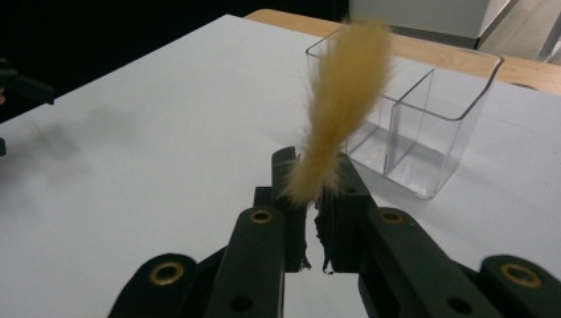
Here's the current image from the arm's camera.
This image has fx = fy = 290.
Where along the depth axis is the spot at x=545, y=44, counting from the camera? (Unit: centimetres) 135.4 centimetres
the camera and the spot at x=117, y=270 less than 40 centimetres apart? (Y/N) Y
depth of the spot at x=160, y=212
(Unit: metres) 0.278 metres
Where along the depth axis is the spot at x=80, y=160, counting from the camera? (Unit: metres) 0.355 metres
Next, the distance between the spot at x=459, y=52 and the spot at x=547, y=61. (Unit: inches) 65.4 inches
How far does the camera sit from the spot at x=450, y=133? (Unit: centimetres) 18.4 centimetres
